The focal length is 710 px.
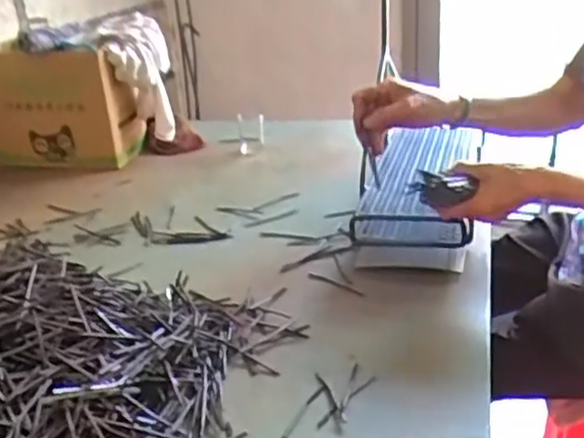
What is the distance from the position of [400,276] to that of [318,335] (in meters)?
0.18

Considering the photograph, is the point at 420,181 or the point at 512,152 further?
the point at 512,152

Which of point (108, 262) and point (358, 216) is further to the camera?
point (108, 262)

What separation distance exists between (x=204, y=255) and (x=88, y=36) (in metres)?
0.63

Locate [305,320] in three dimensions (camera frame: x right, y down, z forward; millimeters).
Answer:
(17, 124, 867)

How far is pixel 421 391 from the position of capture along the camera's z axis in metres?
0.73

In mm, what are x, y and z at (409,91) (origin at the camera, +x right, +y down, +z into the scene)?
(162, -176, 985)

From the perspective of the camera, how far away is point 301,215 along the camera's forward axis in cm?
118.2

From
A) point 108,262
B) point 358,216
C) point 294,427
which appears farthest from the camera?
point 108,262

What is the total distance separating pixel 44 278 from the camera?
80.1 centimetres

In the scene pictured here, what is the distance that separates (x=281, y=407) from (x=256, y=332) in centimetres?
14.9

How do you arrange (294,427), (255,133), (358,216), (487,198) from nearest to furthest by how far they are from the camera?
(294,427)
(487,198)
(358,216)
(255,133)

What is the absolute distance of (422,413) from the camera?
0.69 metres

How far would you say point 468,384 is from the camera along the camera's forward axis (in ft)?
2.43

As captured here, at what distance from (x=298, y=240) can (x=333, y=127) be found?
58.2 cm

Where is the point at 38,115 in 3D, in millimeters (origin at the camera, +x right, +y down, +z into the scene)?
(-537, -218, 1500)

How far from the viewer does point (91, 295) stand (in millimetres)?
826

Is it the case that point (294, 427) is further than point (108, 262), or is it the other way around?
point (108, 262)

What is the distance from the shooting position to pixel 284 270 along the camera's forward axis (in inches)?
39.49

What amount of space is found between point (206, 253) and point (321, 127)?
0.66 metres

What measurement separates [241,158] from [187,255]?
527 mm

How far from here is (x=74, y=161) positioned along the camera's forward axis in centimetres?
151.9

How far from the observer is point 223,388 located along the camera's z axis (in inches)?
29.20
